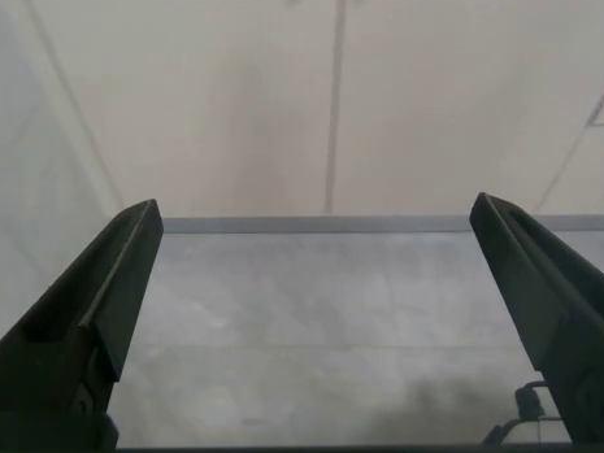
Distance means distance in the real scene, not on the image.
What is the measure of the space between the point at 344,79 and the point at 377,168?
0.177m

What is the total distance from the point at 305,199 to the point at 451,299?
33.6cm

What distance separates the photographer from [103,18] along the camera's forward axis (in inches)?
20.20

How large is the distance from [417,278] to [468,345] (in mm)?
157

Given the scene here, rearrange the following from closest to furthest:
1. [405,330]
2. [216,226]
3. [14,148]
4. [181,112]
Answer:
[14,148]
[181,112]
[405,330]
[216,226]

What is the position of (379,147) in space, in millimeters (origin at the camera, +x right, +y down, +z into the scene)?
(123, -128, 686)

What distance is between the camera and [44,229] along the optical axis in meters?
0.595

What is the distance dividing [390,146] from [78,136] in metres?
0.489

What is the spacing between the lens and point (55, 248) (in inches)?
24.39

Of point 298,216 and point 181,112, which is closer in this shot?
point 181,112

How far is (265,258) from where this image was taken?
854 millimetres

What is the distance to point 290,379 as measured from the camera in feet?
2.290

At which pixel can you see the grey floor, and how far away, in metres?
(314, 330), 0.758 metres

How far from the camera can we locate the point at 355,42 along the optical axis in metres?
0.555

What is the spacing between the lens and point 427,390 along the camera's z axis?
2.263 feet

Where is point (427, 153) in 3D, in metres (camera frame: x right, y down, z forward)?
(0.205, -0.120, 0.702)

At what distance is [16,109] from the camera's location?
53.2 centimetres

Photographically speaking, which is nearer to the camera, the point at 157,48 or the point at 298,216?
the point at 157,48
